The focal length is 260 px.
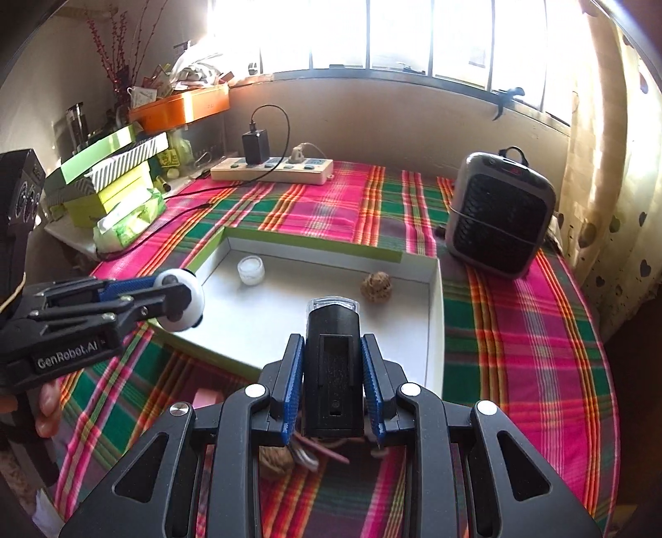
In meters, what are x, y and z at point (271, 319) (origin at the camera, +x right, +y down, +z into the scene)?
(-0.052, 0.038, 0.226)

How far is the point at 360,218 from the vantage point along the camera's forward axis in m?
0.35

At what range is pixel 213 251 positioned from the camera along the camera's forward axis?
0.27 metres

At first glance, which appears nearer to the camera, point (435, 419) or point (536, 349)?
point (435, 419)

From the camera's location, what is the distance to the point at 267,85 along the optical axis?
19.58 inches

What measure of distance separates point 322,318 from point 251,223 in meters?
0.27

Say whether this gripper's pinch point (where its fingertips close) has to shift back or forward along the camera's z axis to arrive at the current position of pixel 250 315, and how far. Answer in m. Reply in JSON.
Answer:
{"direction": "forward", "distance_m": 0.101}

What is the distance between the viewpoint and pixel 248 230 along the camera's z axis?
271mm

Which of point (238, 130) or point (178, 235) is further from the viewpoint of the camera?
point (238, 130)

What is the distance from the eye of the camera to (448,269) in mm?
273

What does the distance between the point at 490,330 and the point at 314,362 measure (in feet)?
0.64

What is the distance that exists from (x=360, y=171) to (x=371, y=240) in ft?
0.79

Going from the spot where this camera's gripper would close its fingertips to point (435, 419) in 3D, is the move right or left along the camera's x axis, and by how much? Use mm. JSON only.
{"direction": "right", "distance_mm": 30}

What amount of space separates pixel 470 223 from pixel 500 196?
4.8 cm

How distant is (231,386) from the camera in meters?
0.18

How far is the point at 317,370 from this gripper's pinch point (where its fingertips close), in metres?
0.03

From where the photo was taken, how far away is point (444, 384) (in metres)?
0.18

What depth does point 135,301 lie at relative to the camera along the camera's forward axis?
115 millimetres

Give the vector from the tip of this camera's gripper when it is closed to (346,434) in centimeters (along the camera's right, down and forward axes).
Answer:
(0.6, 2.9, -3.7)

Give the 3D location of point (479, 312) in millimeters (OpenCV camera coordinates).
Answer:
(154, 36, 227)

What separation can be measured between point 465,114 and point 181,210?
1.994ft

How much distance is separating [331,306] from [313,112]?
57.7 centimetres

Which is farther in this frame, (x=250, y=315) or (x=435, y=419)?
(x=250, y=315)

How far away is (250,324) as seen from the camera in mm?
222

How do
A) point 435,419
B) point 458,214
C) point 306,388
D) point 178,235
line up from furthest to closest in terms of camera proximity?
1. point 178,235
2. point 458,214
3. point 306,388
4. point 435,419

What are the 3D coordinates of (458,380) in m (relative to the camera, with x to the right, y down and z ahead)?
(0.107, 0.085, 0.179)

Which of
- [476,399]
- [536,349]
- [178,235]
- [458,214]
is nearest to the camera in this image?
[476,399]
